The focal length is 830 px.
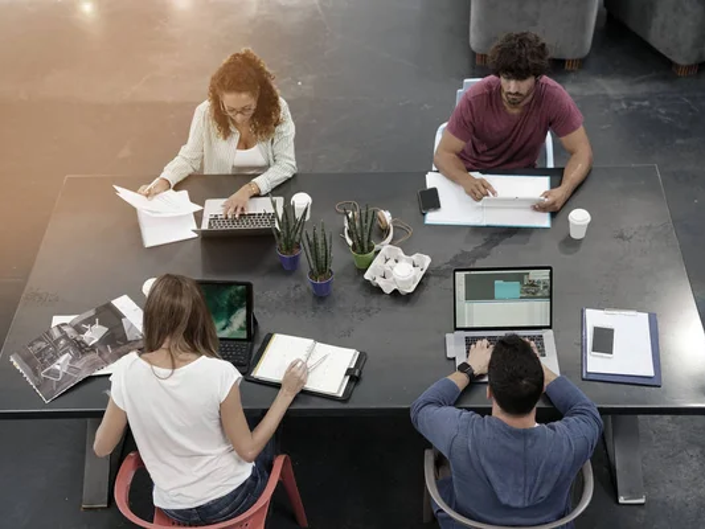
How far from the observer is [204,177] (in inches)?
136

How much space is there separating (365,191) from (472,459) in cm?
140

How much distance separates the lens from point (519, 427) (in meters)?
2.23

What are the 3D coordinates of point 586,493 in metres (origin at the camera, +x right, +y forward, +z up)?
(0.66, 2.33, -0.64)

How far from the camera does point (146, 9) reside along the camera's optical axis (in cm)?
647

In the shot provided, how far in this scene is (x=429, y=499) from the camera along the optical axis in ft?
9.82

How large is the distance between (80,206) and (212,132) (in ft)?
2.05

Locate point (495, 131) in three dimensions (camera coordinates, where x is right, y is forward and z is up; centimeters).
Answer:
(61, 353, 56)

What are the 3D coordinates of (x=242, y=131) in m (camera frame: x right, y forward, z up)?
(-0.47, 3.55, 0.57)

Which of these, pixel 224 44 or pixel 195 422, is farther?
pixel 224 44

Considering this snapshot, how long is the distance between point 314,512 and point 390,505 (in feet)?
0.97

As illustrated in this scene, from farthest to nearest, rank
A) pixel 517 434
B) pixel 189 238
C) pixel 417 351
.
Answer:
pixel 189 238 > pixel 417 351 > pixel 517 434

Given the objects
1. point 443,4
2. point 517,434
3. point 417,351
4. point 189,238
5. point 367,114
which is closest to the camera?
point 517,434

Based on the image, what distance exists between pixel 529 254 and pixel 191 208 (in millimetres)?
1312

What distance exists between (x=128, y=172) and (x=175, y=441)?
2857 mm

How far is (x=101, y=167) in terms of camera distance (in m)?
4.96

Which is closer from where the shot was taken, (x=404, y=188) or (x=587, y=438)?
(x=587, y=438)

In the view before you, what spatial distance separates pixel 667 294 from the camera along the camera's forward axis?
2.83 m

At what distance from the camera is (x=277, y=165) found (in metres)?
3.41

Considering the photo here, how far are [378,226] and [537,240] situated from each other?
0.59 meters

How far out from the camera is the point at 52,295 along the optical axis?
2981mm

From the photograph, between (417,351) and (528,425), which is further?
(417,351)

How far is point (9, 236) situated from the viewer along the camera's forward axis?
4532 millimetres
